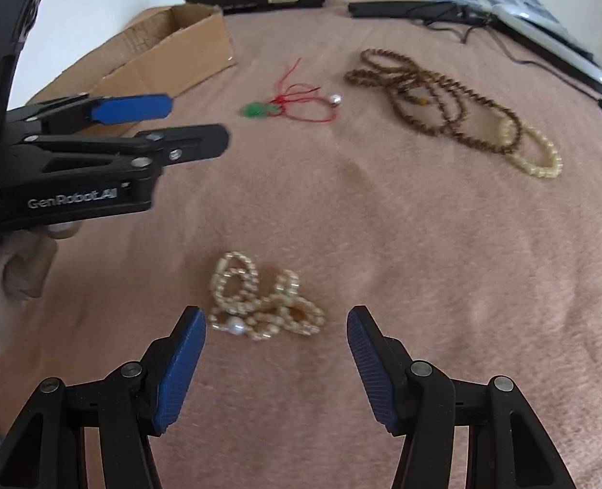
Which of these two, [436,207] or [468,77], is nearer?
[436,207]

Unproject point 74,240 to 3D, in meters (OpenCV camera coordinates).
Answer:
(-0.174, -0.001, 0.180)

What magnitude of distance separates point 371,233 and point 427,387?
0.309 ft

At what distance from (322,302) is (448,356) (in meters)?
0.067

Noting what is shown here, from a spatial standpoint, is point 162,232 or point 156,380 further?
point 162,232

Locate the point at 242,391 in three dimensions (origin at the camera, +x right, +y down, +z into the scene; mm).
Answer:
(-26, 68, 123)

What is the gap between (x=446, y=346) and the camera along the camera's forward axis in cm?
12.1

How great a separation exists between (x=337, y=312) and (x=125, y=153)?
11.4cm

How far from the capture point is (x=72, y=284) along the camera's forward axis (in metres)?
0.161

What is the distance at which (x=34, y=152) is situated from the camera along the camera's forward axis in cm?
7.1

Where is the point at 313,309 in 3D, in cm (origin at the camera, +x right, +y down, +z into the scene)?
(0.6, 3.0, 13.6)

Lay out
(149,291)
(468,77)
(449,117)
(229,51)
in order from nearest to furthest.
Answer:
(149,291)
(449,117)
(468,77)
(229,51)

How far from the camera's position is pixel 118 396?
5.9cm

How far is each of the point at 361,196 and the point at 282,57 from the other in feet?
0.629

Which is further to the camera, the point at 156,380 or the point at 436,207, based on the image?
the point at 436,207

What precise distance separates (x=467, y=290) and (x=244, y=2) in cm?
47.5

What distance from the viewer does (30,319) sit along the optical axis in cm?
15.2

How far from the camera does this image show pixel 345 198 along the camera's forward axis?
16.4 centimetres

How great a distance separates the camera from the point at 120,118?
0.518ft

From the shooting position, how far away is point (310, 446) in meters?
0.108

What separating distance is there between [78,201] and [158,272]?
0.084 m

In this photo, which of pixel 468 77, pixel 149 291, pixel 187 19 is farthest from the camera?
pixel 187 19

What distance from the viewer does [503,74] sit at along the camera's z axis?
0.707 ft
